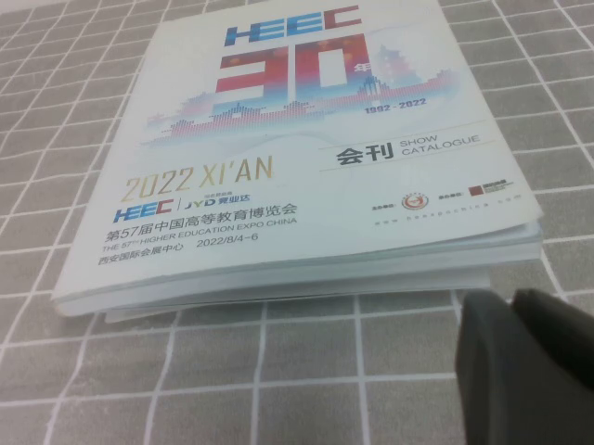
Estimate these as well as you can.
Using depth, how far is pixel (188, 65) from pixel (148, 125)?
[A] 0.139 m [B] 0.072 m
B
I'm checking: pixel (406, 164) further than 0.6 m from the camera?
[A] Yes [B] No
B
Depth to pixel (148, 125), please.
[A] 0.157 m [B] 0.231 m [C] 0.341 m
C
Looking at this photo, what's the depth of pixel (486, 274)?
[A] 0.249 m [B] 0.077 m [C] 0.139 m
A
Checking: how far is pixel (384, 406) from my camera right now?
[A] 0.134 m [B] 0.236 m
B
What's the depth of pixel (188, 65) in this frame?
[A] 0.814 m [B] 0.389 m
B
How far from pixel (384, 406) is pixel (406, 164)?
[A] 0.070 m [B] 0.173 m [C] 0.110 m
C
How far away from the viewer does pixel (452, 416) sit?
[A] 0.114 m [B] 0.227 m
B
